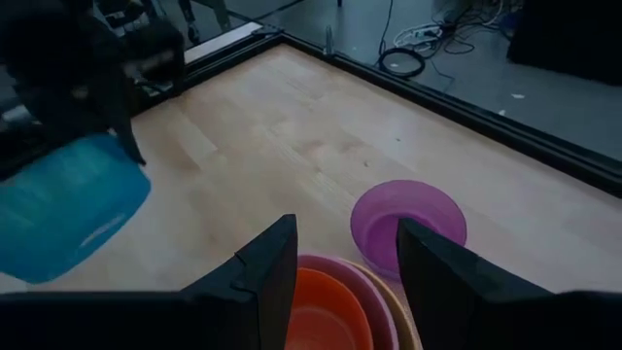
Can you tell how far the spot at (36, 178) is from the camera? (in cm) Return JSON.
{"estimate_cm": 18.9}
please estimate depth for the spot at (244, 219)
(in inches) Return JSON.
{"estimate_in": 16.8}
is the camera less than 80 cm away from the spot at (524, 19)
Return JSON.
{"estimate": false}
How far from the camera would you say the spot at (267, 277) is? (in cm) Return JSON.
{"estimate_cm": 6.9}
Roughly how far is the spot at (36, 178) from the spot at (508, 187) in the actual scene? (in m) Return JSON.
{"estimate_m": 0.470}
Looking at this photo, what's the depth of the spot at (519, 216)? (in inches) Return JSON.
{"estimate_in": 14.7}
